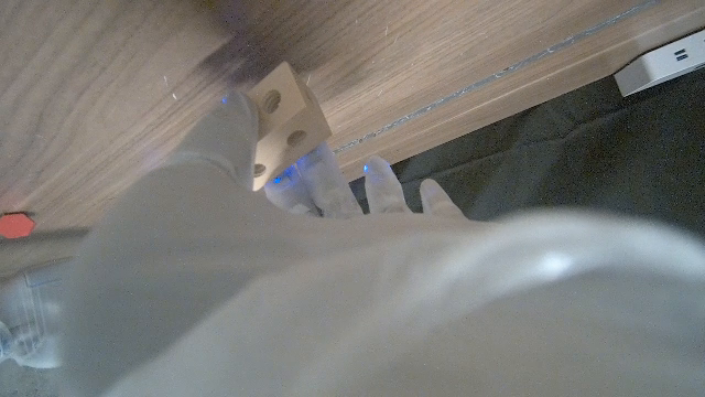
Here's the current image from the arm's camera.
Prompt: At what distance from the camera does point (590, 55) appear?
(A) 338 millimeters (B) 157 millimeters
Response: A

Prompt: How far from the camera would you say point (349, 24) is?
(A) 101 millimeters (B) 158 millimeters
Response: B

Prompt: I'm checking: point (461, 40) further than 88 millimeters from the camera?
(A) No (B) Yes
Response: B

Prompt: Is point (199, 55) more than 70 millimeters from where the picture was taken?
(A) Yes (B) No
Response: A

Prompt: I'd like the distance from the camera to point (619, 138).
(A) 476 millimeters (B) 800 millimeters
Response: A

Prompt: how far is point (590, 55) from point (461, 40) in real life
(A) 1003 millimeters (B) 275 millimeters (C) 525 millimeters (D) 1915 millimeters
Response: B

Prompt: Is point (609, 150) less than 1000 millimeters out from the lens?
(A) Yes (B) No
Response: A

